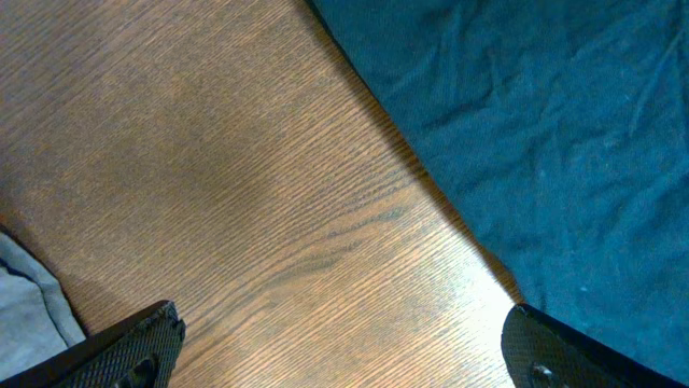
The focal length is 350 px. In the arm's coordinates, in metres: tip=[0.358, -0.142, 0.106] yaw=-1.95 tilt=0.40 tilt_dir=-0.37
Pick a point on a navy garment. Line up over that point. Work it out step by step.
Navy garment: pixel (530, 91)
Where the gripper would land: (343, 244)
Error right in the picture ≈ 0.100 m
Error up in the picture ≈ 0.086 m
Picture right, in the arm's axes = (cos(yaw), sin(yaw)) = (cos(-1.95), sin(-1.95)) = (-0.370, -0.929)
Picture up, in the arm's axes = (-sin(yaw), cos(yaw)) = (0.929, -0.370)
Move = error right · picture right + error up · picture up = 0.100 · (-0.370, -0.929) + 0.086 · (0.929, -0.370) = (0.043, -0.125) m
New position = tip + move = (0.358, -0.142) + (0.043, -0.125) = (0.401, -0.267) m
Length of the move = √(0.043² + (-0.125)²) = 0.132 m
Lined up before the move (within 0.02 m)? 0.132 ≥ 0.02, so no
